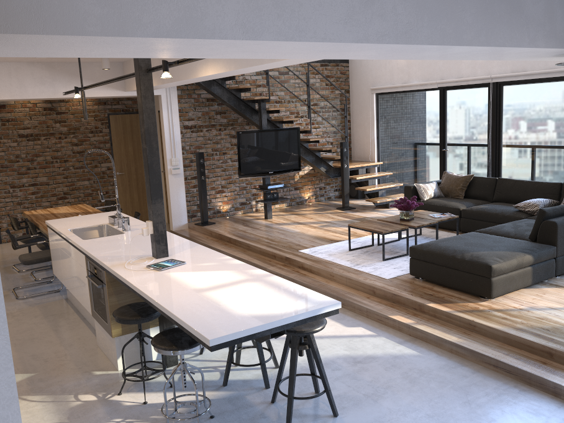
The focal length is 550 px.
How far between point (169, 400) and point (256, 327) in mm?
1185

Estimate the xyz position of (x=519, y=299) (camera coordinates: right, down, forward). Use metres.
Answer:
(2.14, 0.79, 4.98)

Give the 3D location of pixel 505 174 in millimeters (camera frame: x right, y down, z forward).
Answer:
(3399, -557, 8382)

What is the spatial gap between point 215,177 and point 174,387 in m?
6.25

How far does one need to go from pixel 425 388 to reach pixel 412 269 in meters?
1.94

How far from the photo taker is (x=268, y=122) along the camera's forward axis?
9515 millimetres

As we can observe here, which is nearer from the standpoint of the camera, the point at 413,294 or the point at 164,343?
the point at 164,343

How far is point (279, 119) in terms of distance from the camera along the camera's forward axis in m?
9.27

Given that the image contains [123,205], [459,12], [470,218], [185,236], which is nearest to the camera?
[459,12]

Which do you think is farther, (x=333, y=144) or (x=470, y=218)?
(x=333, y=144)

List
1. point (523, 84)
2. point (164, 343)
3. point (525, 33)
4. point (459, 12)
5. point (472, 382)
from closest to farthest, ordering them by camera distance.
point (459, 12) → point (525, 33) → point (164, 343) → point (472, 382) → point (523, 84)

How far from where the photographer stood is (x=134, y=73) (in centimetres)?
429

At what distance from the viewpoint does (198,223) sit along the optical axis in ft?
30.1

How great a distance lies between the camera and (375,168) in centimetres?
1067

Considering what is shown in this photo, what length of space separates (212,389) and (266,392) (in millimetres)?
405

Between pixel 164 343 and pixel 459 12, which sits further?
pixel 164 343

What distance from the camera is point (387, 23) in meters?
2.47

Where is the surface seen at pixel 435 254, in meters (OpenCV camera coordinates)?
(1.50, 0.42, 5.42)

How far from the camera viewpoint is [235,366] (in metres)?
4.39

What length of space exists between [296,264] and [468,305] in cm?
235

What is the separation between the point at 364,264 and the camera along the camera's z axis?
20.7 feet

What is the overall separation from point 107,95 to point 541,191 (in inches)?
252

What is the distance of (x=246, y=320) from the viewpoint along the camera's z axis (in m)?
2.90
